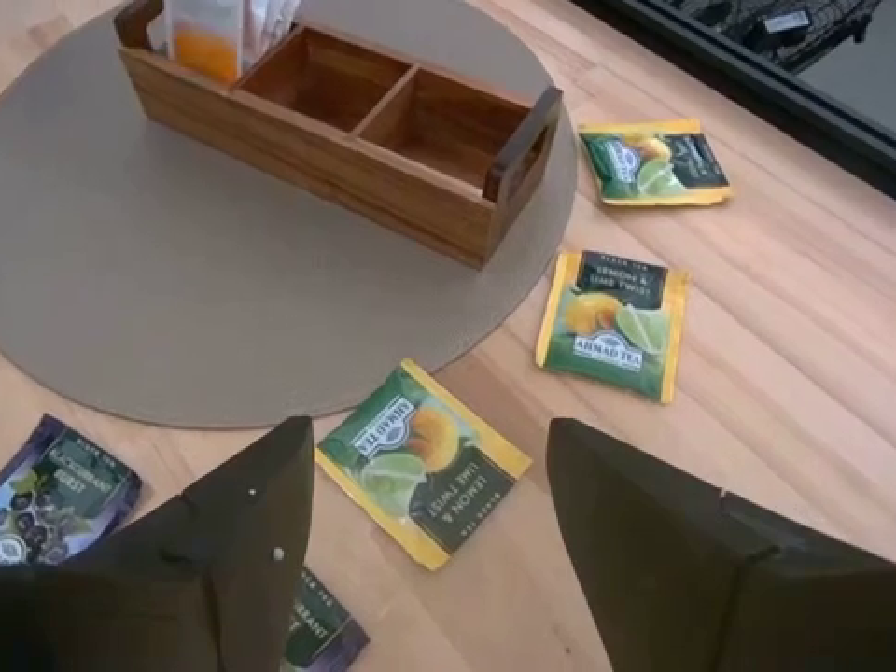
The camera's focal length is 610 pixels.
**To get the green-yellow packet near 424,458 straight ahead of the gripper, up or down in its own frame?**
Down.

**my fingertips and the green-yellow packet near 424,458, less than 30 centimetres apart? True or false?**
True.

